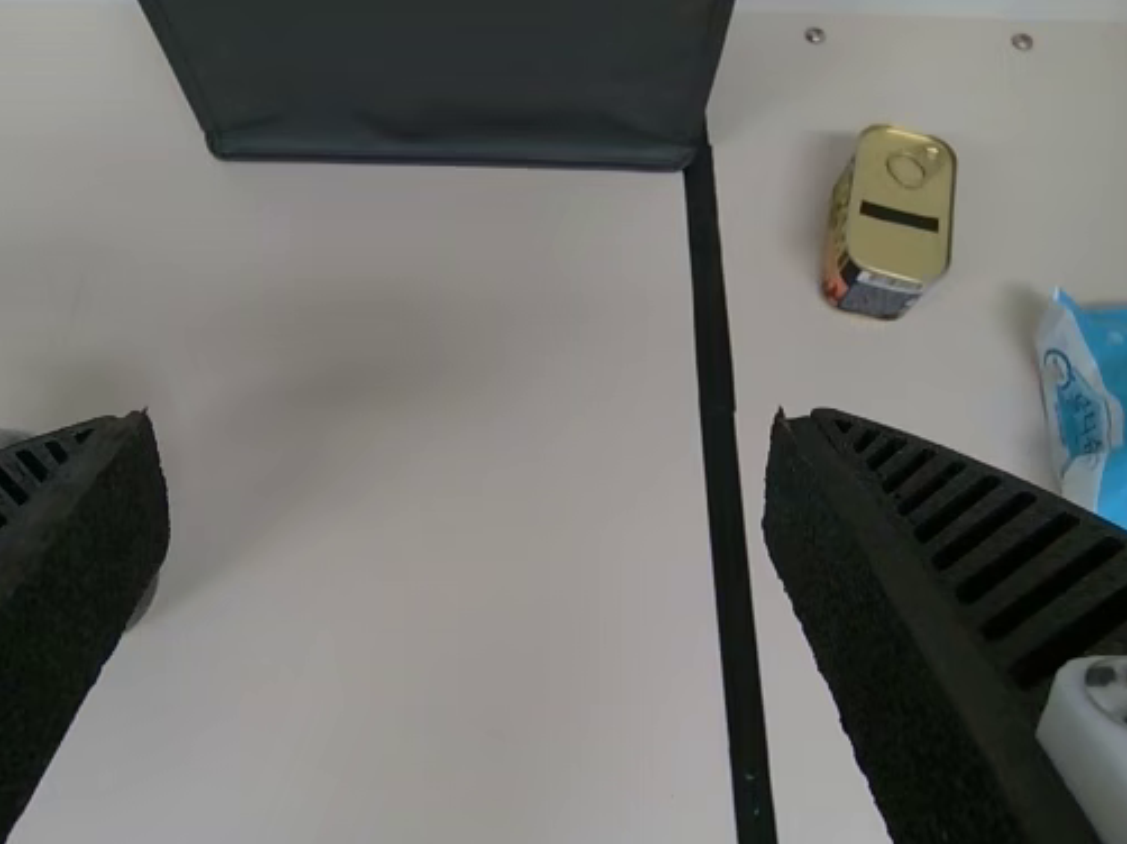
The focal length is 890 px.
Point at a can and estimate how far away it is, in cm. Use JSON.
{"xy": [894, 200], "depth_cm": 47.5}
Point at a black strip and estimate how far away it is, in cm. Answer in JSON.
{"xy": [703, 241], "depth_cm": 51.7}
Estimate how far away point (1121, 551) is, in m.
0.079
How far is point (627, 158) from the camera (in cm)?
52.6
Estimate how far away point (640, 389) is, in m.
0.477
